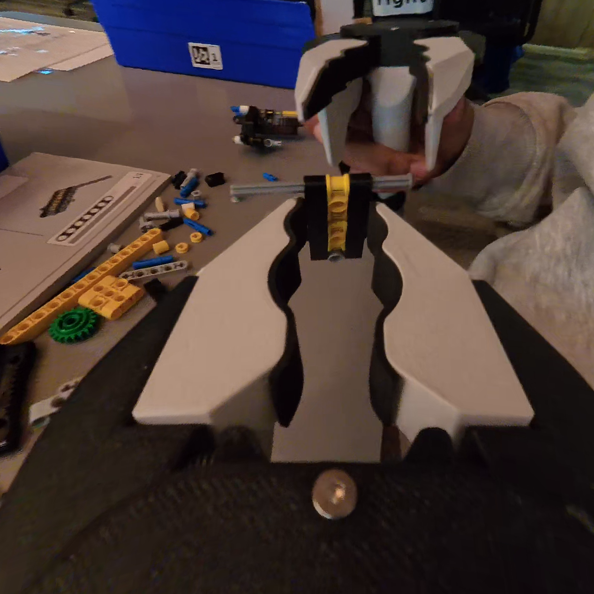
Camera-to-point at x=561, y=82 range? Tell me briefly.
Looks like 2.50m.

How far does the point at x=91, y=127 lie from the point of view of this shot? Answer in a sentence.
That's 0.39m.

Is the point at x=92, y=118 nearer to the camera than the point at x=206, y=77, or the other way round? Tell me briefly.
Should be the point at x=92, y=118.

